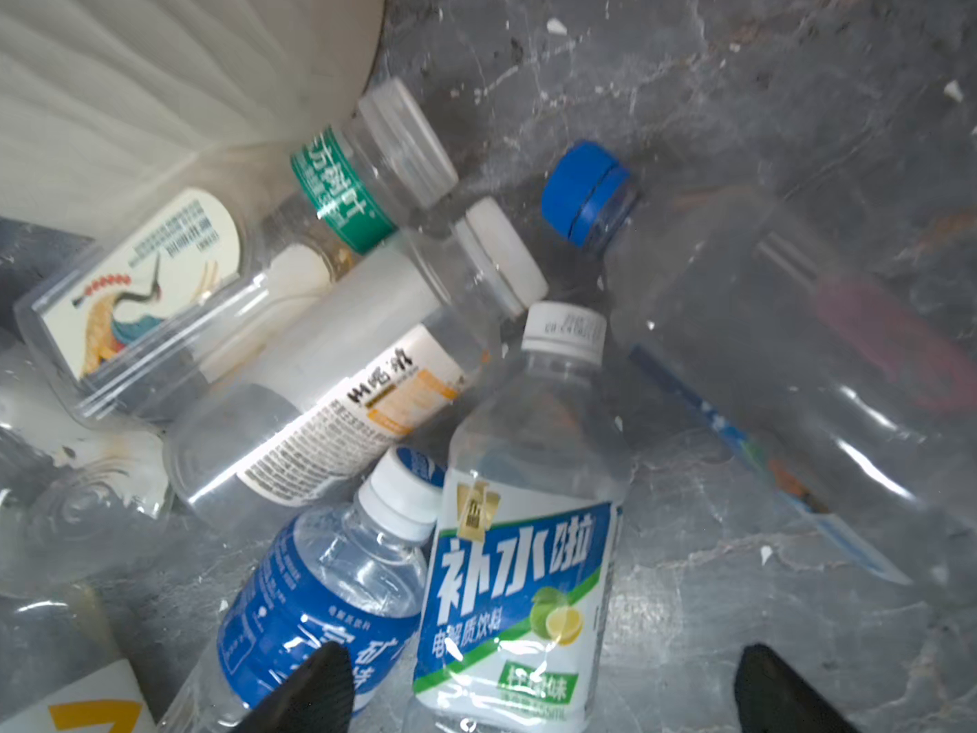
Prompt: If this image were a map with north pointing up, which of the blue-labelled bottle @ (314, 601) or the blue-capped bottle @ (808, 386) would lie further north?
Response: The blue-capped bottle.

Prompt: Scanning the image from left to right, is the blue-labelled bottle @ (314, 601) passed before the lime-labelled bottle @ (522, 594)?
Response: Yes.

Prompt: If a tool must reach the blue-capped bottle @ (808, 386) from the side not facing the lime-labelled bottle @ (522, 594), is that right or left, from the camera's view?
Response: Right.

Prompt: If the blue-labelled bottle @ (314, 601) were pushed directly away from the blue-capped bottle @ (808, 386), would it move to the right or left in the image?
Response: Left.

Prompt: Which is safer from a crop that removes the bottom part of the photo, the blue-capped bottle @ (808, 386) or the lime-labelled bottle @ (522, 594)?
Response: The blue-capped bottle.

